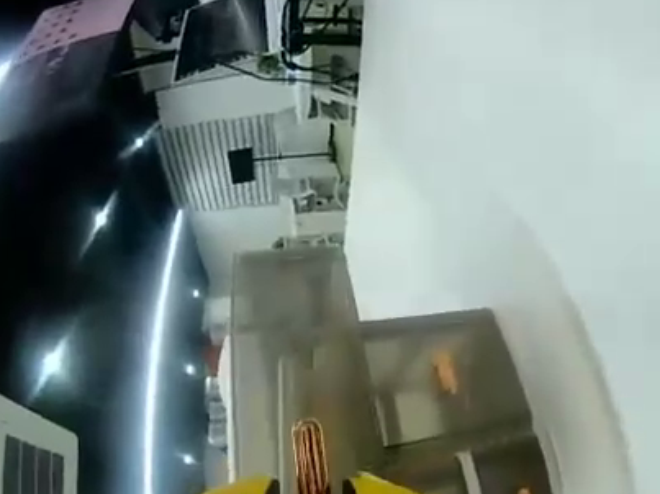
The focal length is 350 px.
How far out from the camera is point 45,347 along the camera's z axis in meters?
1.87

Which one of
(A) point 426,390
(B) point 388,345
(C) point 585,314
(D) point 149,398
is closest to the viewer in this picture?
(C) point 585,314

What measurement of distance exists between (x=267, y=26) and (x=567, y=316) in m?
0.76

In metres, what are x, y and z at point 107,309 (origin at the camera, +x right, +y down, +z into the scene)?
(-2.243, 0.543, 2.924)

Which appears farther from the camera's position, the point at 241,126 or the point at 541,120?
the point at 241,126

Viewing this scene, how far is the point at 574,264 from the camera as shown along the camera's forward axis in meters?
0.19

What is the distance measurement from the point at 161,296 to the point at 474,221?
4.56m

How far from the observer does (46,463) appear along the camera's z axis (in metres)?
1.18

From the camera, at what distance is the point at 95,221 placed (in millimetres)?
2944

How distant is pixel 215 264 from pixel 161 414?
115.77 inches

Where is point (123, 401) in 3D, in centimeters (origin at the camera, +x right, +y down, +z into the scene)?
(-210.8, 148.6, 278.8)

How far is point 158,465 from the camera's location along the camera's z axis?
3.17 m

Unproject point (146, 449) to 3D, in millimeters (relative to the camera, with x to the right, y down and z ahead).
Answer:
(-1905, 2008, 2737)

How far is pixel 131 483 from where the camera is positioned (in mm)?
2409

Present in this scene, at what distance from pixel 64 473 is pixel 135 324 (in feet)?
7.39

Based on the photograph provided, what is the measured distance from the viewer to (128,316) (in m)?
3.32

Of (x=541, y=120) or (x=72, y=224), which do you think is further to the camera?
(x=72, y=224)

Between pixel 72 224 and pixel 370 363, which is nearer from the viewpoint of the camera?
pixel 370 363

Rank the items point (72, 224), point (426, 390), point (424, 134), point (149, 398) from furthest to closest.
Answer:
1. point (149, 398)
2. point (72, 224)
3. point (424, 134)
4. point (426, 390)

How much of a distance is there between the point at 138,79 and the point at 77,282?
3111 millimetres

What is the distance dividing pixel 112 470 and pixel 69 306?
1576mm

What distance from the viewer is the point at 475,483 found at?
0.569 feet

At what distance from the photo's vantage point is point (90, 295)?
2.68 metres
